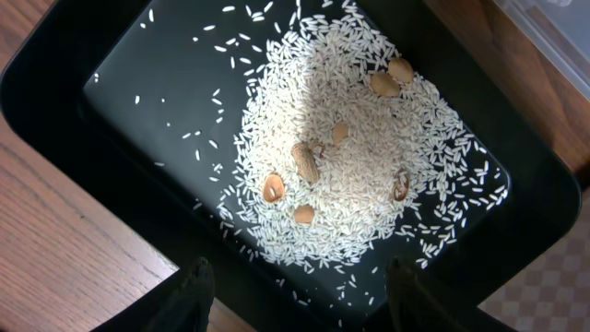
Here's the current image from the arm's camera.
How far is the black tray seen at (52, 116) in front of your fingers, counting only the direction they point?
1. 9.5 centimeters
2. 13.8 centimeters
1
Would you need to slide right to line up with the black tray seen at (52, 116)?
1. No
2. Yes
1
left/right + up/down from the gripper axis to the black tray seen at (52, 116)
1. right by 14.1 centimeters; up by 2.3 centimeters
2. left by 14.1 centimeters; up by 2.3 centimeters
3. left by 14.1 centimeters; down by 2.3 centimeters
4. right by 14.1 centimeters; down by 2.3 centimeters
2
